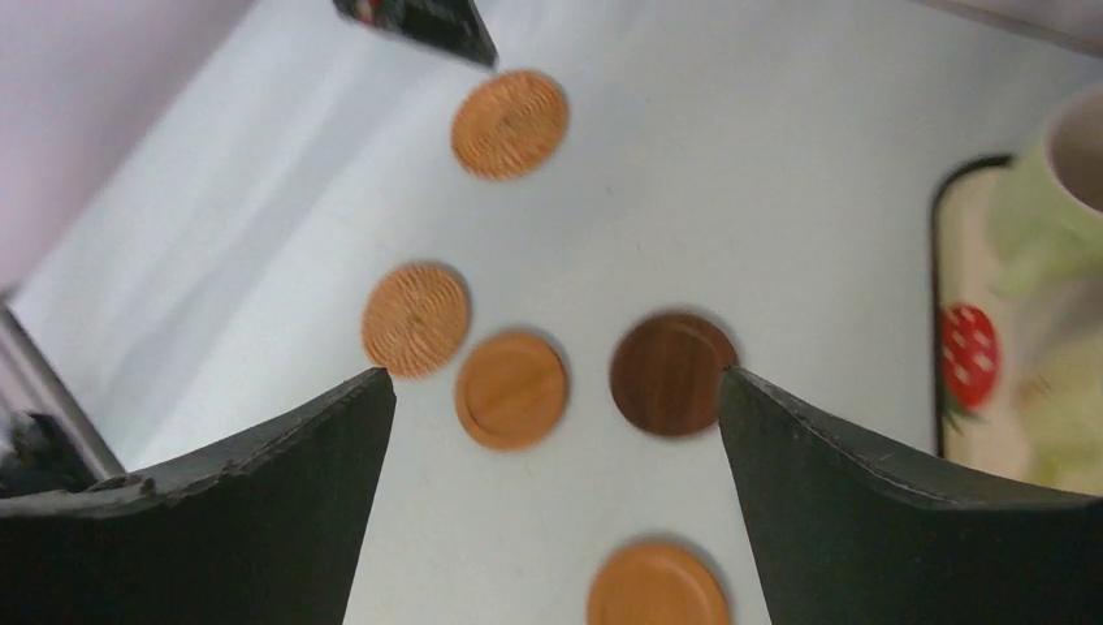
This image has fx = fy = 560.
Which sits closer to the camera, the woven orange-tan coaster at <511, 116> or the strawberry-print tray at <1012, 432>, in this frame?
The strawberry-print tray
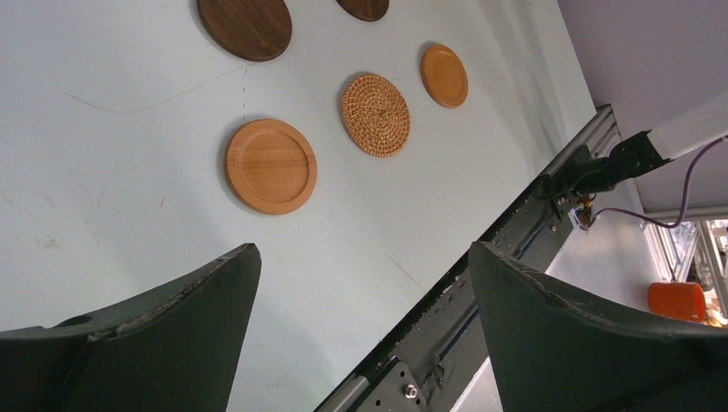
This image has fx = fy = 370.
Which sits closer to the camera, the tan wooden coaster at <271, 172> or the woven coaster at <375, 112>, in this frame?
The tan wooden coaster
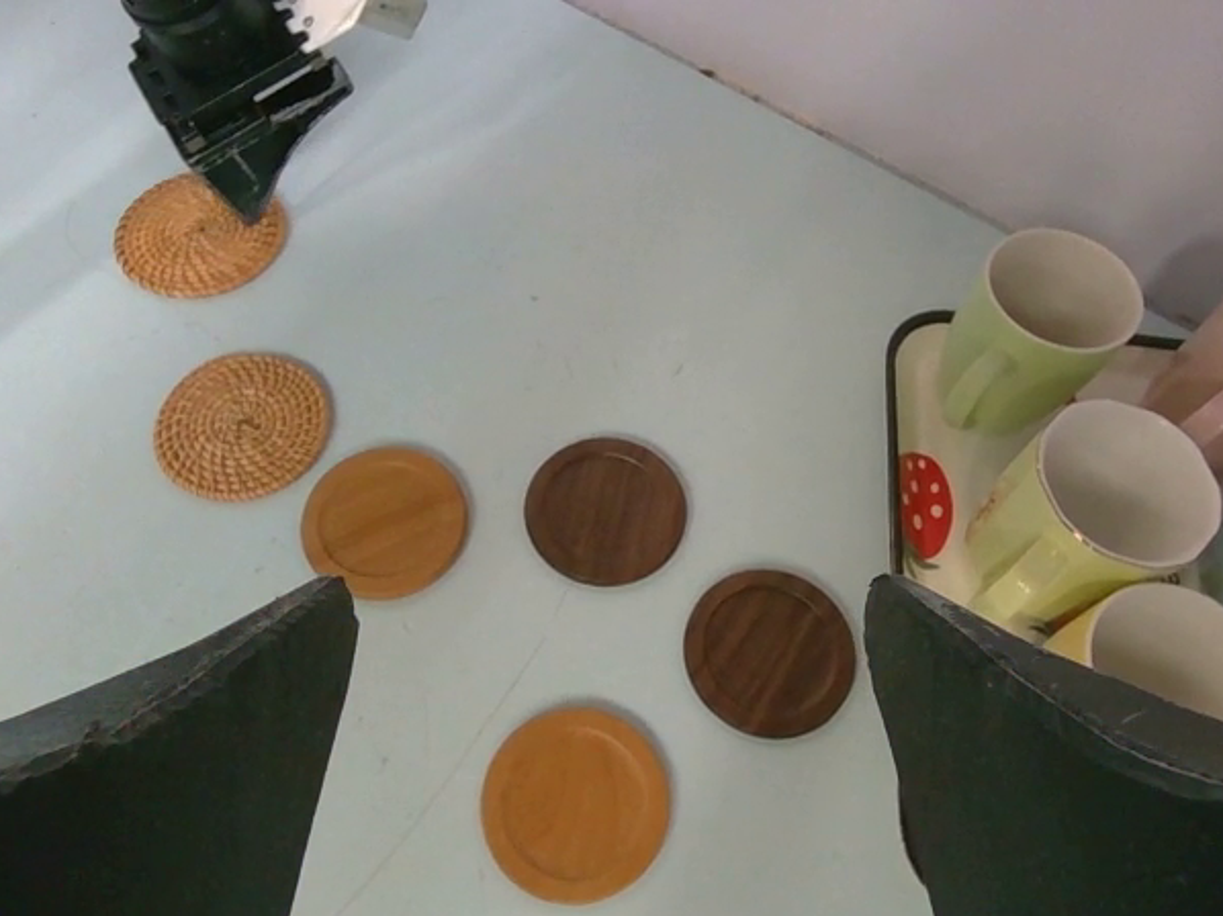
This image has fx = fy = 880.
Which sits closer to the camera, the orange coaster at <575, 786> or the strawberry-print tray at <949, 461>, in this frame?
The orange coaster
